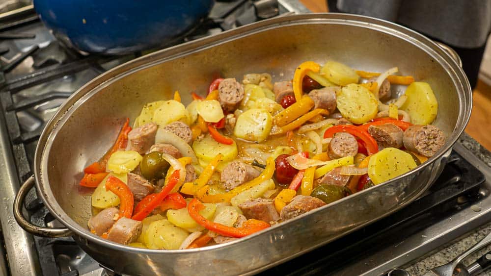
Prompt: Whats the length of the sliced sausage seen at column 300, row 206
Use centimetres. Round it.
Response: 4cm.

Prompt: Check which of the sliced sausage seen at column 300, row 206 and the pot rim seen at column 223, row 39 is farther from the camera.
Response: The pot rim.

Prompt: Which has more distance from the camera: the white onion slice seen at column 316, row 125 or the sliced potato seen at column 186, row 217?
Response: The white onion slice.

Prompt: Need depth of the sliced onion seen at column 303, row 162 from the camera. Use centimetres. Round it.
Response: 64cm.

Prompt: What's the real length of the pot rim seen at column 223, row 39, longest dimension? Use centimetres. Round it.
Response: 43cm.

